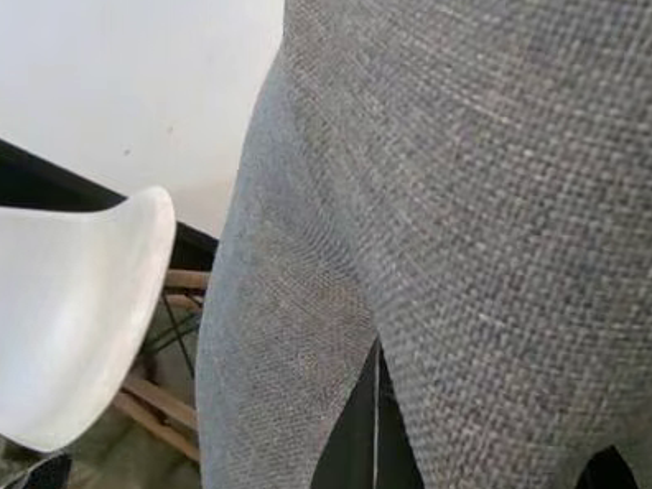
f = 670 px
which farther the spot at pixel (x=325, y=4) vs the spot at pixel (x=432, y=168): The spot at pixel (x=325, y=4)
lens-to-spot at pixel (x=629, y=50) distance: 5.6 cm
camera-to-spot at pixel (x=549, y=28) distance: 6.0 cm
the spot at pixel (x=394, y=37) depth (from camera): 7.6 cm
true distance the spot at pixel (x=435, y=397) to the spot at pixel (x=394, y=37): 4.1 cm
